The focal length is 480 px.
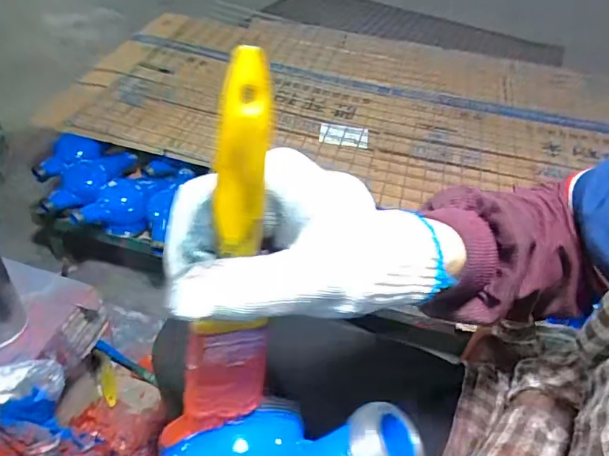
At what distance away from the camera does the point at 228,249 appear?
188mm

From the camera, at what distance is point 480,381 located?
1.443ft

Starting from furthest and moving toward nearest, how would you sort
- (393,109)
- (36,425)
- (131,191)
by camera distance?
1. (393,109)
2. (131,191)
3. (36,425)

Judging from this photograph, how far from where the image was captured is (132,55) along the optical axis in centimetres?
116.8

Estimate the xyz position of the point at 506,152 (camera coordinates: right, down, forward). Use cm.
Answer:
(44.5, -16.7, 103.3)

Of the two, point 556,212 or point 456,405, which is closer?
point 556,212

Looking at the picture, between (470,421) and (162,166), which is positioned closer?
(470,421)

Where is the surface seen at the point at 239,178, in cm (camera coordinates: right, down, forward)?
(-2.3, -1.8, 17.4)

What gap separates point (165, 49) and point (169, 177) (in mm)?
404

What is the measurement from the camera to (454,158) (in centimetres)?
100.3

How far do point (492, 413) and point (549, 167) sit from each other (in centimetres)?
73.6

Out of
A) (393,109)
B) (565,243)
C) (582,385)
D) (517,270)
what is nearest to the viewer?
(517,270)

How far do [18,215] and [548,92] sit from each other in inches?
52.81

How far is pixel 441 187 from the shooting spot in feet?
3.057

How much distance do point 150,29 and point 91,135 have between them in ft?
2.078

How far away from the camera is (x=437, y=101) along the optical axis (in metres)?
1.180

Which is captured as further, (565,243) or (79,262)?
(79,262)

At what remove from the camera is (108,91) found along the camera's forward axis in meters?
1.035

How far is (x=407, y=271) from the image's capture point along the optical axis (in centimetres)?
23.9

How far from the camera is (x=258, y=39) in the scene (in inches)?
53.07

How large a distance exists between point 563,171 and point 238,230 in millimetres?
1000

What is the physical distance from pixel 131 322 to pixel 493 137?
2.834 feet

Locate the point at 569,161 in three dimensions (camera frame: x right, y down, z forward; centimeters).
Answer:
(57.2, -14.5, 101.0)
